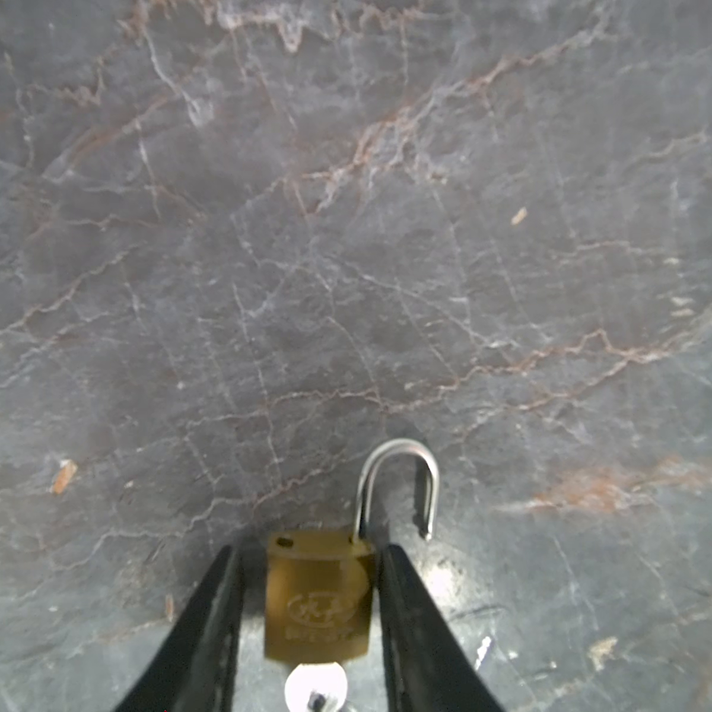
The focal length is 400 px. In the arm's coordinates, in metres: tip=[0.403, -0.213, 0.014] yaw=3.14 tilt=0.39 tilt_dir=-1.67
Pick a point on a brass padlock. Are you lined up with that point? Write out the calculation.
Brass padlock: at (316, 595)
Going straight down, the gripper lands at: (303, 573)
Gap right in the image ~ 0.002 m
Gap up in the image ~ 0.001 m
Image right, in the arm's axes = (cos(yaw), sin(yaw)) = (cos(3.14), sin(3.14)) = (-1.000, 0.002)
Image up, in the arm's axes = (-sin(yaw), cos(yaw)) = (-0.002, -1.000)
Move = gap right * image right + gap up * image up = 0.002 * (-1.000, 0.002) + 0.001 * (-0.002, -1.000) = (-0.002, -0.001) m
Target = tip + move = (0.403, -0.213) + (-0.002, -0.001) = (0.401, -0.214) m
Distance to move = sqrt((-0.002)**2 + (-0.001)**2) = 0.002 m
Lined up (within 0.02 m)? 0.002 < 0.02, so yes
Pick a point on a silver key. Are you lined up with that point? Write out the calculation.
Silver key: at (316, 687)
Going straight down, the gripper lands at: (303, 573)
Gap right in the image ~ 0.003 m
Gap up in the image ~ -0.029 m
Image right, in the arm's axes = (cos(yaw), sin(yaw)) = (cos(3.14), sin(3.14)) = (-1.000, 0.002)
Image up, in the arm's axes = (-sin(yaw), cos(yaw)) = (-0.002, -1.000)
Move = gap right * image right + gap up * image up = 0.003 * (-1.000, 0.002) + (-0.029) * (-0.002, -1.000) = (-0.003, 0.029) m
Target = tip + move = (0.403, -0.213) + (-0.003, 0.029) = (0.400, -0.184) m
Distance to move = sqrt((-0.003)**2 + 0.029**2) = 0.029 m
Lined up (within 0.02 m)? 0.029 >= 0.02, so no
